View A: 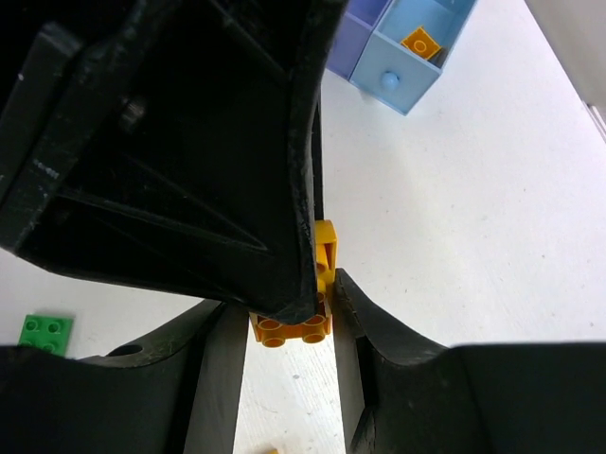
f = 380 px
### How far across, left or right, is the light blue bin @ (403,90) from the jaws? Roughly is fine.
Something like 11 centimetres to the right.

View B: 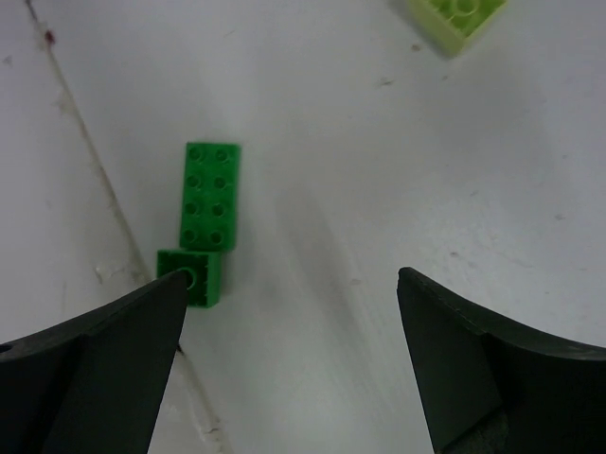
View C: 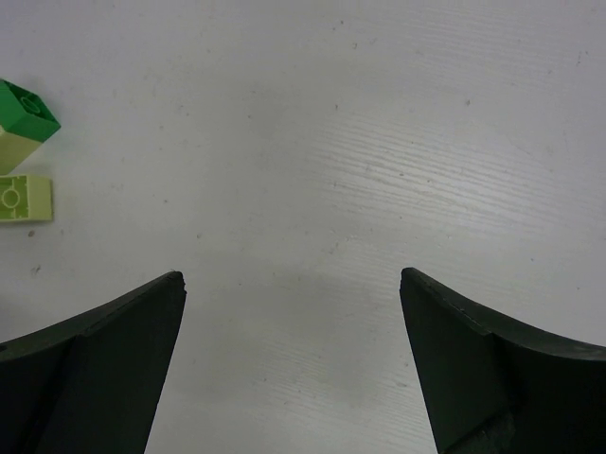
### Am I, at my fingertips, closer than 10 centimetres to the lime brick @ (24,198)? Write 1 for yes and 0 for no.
0

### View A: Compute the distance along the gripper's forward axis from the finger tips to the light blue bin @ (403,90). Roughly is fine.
Looks like 27 centimetres.

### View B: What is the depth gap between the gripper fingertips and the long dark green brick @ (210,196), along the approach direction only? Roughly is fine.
7 centimetres from the fingertips.

